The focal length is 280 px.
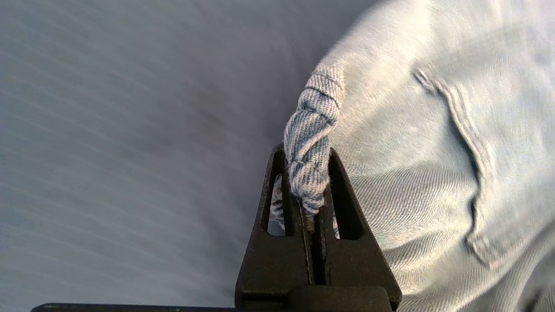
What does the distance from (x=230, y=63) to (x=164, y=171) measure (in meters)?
0.06

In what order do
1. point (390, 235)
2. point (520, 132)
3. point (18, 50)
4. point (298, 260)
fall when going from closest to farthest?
1. point (298, 260)
2. point (18, 50)
3. point (390, 235)
4. point (520, 132)

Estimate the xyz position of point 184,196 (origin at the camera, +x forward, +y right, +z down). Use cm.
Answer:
(12.9, -4.3, 1.7)

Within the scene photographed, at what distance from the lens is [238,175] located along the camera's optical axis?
141 mm

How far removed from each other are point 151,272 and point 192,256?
0.02 metres

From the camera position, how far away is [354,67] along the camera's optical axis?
14.7 cm

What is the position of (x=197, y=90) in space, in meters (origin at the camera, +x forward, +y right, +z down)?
(0.137, -0.039, -0.033)

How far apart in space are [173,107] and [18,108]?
0.06 m

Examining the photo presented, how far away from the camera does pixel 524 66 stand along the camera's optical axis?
0.20 m

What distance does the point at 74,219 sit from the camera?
0.11m

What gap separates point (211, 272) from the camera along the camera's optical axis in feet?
0.43

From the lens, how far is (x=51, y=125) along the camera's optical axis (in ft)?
0.36

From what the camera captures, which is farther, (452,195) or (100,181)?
(452,195)

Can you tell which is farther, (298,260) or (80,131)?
(80,131)

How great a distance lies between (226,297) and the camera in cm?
13.2

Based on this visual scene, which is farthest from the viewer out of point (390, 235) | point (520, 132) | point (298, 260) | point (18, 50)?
point (520, 132)

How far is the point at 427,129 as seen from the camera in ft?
0.57

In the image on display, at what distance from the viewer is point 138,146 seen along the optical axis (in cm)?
12.4

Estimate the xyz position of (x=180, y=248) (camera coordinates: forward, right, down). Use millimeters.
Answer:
(127, -44, 40)

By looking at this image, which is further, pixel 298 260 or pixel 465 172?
pixel 465 172

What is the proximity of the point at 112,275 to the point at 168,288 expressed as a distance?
2.3 cm

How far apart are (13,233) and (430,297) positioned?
0.677ft

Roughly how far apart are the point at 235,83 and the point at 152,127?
0.05 m
